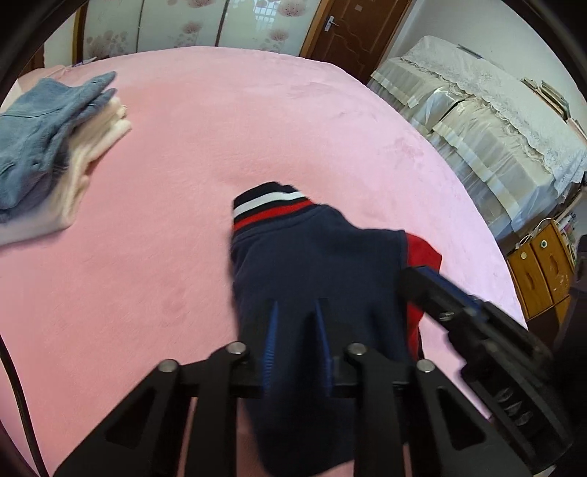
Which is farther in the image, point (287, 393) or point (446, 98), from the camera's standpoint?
point (446, 98)

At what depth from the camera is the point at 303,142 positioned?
0.337 m

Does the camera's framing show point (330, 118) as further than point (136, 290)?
Yes

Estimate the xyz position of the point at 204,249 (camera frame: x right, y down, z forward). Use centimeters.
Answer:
(-7.9, 0.0, 19.2)

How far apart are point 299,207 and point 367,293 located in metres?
0.080

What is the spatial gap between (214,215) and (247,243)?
0.244 feet

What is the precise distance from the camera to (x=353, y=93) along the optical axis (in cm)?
64.6

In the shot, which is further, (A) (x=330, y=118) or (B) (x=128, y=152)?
(A) (x=330, y=118)

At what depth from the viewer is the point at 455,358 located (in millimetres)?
201

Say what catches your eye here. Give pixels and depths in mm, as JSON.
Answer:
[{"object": "bed", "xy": [184, 155], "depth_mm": 256}, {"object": "folded navy-and-red jacket", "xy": [319, 265], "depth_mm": 152}]

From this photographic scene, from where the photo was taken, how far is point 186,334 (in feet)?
0.487

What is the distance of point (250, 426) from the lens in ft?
0.403

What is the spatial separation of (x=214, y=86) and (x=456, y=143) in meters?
1.091

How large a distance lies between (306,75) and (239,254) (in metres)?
0.839

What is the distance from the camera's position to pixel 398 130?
53.6cm

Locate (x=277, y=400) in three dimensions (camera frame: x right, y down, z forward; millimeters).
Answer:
(-9, 86, 107)

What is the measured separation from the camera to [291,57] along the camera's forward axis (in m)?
0.879

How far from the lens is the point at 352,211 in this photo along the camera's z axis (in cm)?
27.8
